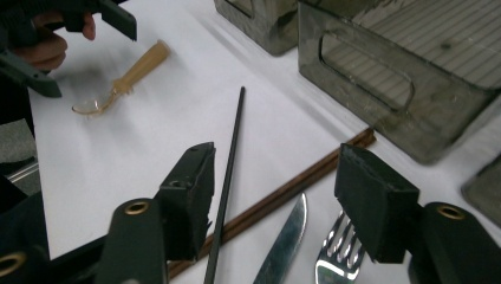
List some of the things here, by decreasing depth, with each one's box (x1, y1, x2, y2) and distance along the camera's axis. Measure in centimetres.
clear gray plastic bin: [214, 0, 298, 56], 25.5 cm
brown wooden chopstick: [168, 129, 376, 279], 18.7 cm
silver knife: [254, 193, 307, 284], 16.0 cm
silver fork: [315, 211, 365, 284], 16.0 cm
clear gray plastic bin: [298, 0, 501, 163], 14.6 cm

